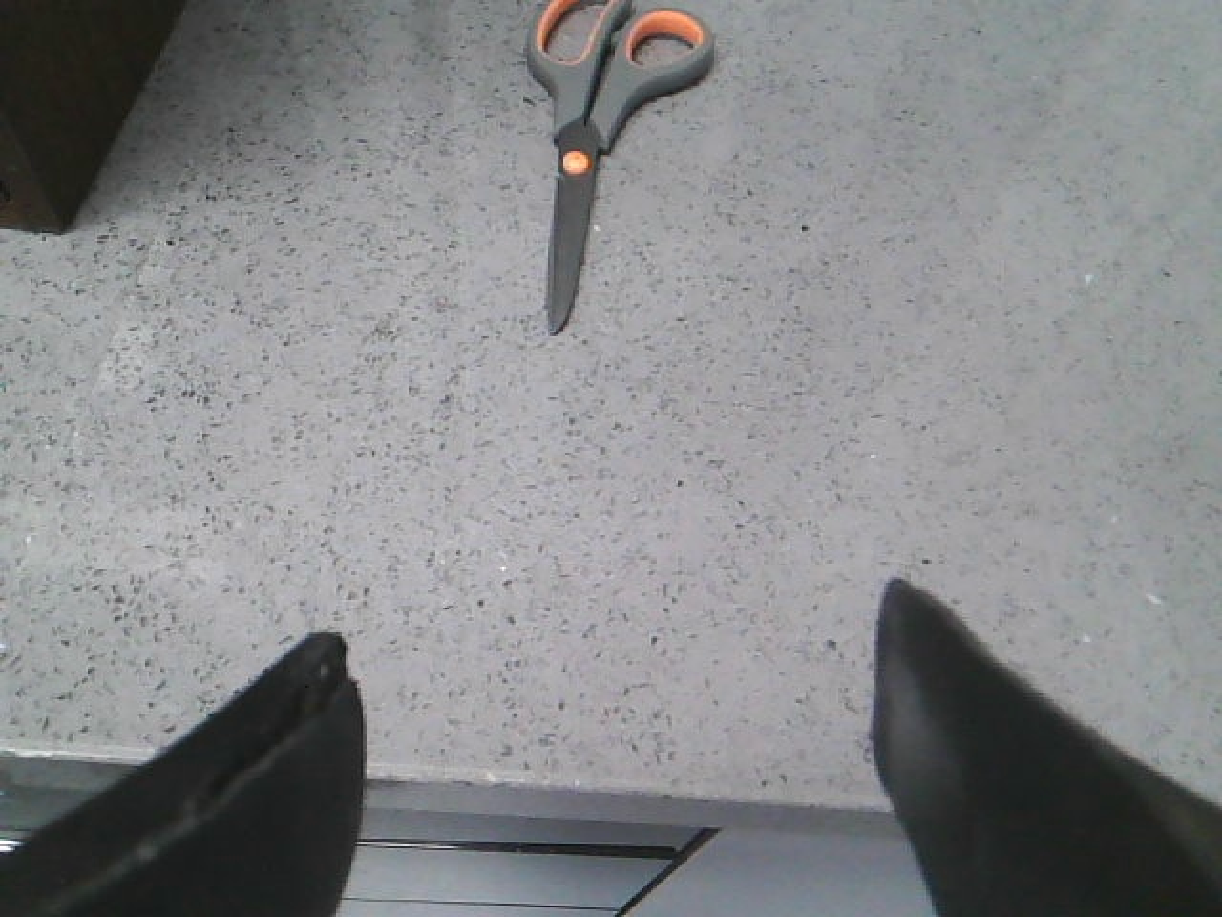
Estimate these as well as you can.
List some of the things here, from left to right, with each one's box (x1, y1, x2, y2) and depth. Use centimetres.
dark brown box: [0, 0, 183, 231]; 31.6 cm
gray and orange scissors: [527, 0, 714, 334]; 39.4 cm

